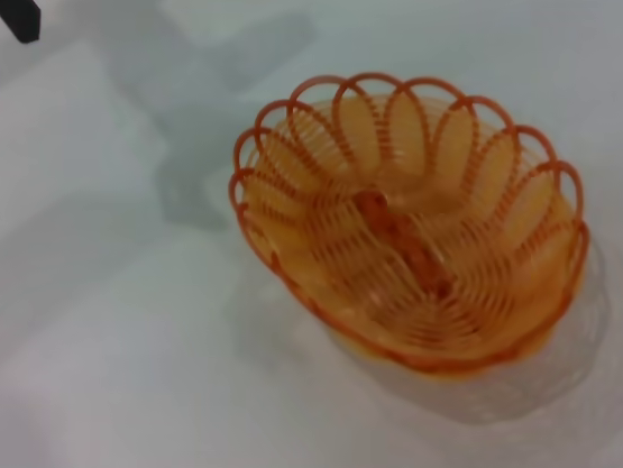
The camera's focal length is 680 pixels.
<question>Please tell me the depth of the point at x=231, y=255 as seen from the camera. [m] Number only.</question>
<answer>0.373</answer>
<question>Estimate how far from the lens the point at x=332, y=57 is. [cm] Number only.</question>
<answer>49.5</answer>
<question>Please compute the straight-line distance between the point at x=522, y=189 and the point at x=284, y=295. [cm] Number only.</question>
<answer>12.8</answer>
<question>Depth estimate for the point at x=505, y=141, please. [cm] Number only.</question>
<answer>31.0</answer>
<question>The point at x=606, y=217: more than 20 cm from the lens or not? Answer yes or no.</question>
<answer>Yes</answer>
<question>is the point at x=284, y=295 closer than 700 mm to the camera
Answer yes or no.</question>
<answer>Yes</answer>
